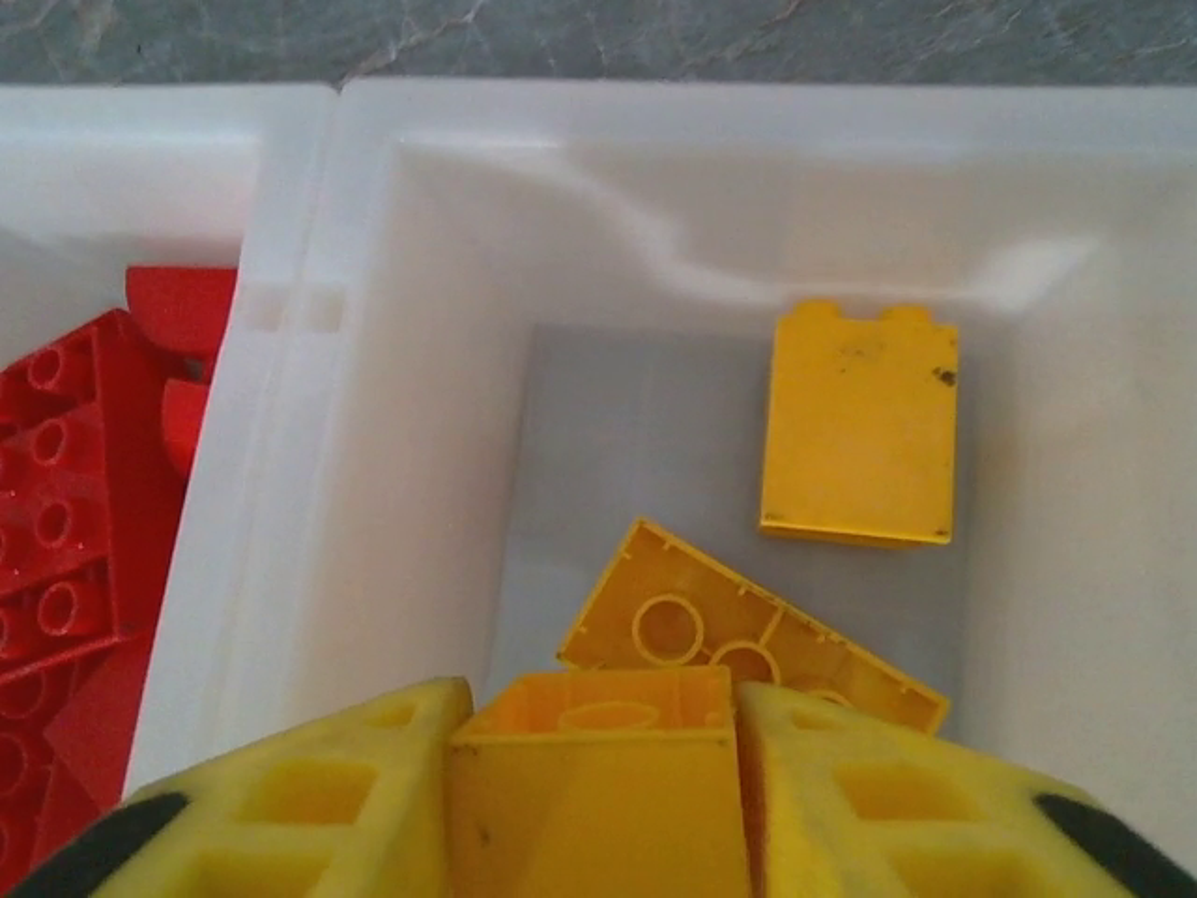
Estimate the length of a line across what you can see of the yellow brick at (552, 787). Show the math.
Real size ≈ 2.9 cm
Endpoints: (448, 791), (737, 781)
Size in pixels = √((737 - 448)² + (791 - 781)²) = 289 px
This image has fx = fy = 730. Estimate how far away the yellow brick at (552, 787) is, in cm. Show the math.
Distance from the camera = focal length × real size / size in pixels = 730 × 2.9 / 289 = 7.3 cm
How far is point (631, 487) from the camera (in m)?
0.165
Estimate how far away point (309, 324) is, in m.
0.099
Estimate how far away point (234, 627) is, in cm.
9.3
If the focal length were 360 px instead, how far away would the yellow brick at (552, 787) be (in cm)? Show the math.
Distance from the camera = focal length × real size / size in pixels = 360 × 2.9 / 289 = 3.6 cm
